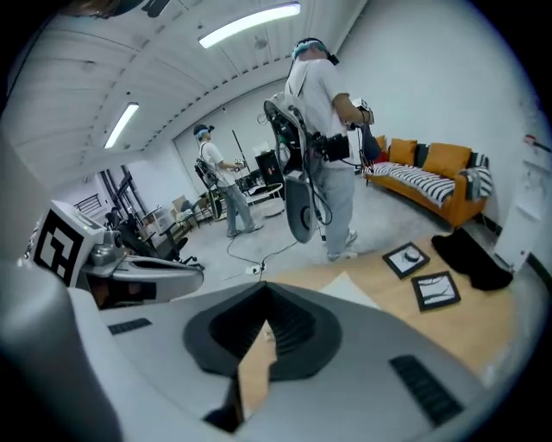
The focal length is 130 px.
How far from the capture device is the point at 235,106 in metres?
2.247

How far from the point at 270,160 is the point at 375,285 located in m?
2.477

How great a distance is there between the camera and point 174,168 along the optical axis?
112.44 inches

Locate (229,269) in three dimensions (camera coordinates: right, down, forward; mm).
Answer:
(-439, 535, 1326)

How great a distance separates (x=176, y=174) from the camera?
9.619 ft

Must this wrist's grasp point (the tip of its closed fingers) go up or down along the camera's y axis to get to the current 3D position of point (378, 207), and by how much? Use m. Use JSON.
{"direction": "up", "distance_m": 0.205}

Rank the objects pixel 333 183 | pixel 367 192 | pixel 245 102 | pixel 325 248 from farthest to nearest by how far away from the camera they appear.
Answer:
pixel 245 102 > pixel 367 192 > pixel 325 248 > pixel 333 183

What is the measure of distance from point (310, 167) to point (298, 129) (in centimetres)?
16.3

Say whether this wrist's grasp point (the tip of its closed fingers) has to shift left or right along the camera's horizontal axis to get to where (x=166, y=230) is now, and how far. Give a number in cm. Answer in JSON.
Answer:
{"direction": "left", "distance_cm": 107.2}

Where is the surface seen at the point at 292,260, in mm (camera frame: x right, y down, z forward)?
(202, 365, 1148)

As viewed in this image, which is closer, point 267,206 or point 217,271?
point 217,271

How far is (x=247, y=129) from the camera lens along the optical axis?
2470mm

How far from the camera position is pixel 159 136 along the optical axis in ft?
7.987

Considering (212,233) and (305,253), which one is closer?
(305,253)

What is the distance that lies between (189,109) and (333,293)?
12.850ft

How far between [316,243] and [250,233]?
0.998 metres

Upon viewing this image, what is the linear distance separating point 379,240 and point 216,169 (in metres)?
1.844

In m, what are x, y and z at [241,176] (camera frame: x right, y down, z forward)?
(-0.679, -1.035, 2.972)

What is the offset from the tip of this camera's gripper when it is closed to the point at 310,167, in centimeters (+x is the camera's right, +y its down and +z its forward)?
(17.9, -28.1, 42.7)

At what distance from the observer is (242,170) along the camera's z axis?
9.537ft

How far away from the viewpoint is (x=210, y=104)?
2164 millimetres

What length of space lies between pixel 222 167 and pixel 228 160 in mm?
1610

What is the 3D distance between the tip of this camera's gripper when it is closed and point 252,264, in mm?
1261

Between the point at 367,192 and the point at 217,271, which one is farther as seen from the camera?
the point at 367,192

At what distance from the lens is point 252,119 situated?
2.371m

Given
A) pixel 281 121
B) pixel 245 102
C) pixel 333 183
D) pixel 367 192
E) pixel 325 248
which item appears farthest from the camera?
pixel 245 102

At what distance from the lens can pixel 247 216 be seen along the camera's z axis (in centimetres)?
181.5
